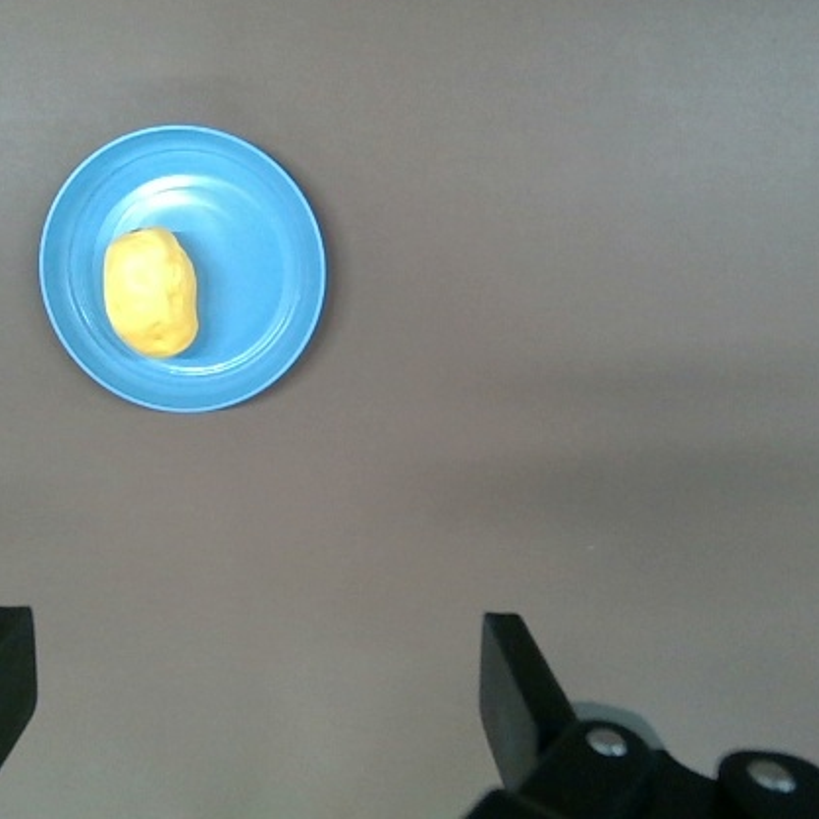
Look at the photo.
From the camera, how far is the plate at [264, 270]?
That's 54.0 cm.

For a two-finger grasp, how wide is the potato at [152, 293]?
My estimate is 6.1 cm.

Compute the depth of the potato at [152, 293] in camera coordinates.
About 50.4 cm.

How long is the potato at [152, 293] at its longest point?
I'd say 8.7 cm.

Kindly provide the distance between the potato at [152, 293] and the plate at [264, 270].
It's about 8.3 cm.

